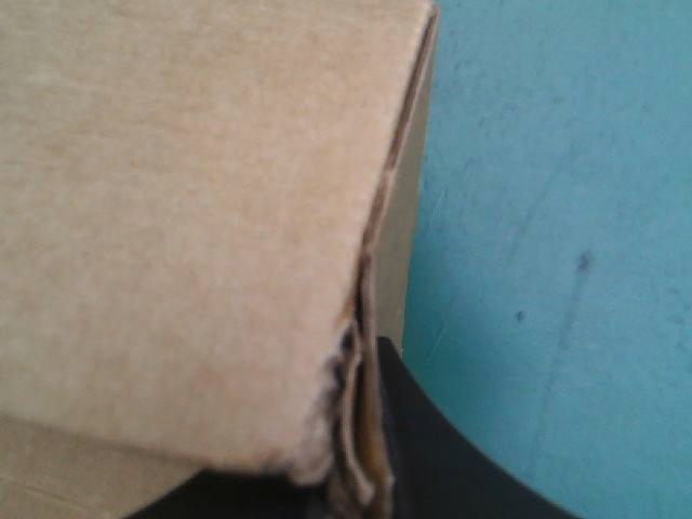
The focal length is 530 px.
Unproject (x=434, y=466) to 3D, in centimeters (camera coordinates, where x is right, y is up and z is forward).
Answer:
(1.2, -3.1, 7.1)

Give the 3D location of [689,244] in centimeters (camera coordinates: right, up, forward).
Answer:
(15.2, -0.5, 23.8)

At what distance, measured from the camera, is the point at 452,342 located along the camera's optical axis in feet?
0.819

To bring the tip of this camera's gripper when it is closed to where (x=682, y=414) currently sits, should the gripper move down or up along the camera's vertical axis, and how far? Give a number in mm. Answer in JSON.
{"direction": "down", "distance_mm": 45}

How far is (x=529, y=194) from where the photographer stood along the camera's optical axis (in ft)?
0.824

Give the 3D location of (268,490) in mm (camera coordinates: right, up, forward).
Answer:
(-9, -31, 64)

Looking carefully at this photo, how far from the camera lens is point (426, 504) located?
61 millimetres

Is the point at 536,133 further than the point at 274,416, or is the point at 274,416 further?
the point at 536,133

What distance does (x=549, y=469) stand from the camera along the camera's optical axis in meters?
0.237

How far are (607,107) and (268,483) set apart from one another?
242 mm

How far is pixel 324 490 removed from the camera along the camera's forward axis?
0.216ft

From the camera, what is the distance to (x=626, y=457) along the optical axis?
0.763ft

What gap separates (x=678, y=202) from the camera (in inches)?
9.47

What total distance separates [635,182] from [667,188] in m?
0.014

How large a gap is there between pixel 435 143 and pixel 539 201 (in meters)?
0.056

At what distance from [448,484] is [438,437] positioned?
0.013m

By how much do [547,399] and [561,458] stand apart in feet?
0.084

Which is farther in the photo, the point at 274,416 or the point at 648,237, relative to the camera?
the point at 648,237

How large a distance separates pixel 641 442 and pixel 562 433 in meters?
0.032

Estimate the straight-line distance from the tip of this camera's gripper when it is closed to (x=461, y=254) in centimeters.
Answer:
14.3

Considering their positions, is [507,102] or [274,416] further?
[507,102]

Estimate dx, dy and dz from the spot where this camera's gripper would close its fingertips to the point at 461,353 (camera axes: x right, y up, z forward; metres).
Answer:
(0.053, -0.023, 0.126)

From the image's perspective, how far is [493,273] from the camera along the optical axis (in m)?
0.250

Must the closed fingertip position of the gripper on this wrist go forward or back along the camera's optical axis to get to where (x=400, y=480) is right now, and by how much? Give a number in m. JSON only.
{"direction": "back", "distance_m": 0.055}

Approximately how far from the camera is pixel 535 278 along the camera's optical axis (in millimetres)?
247
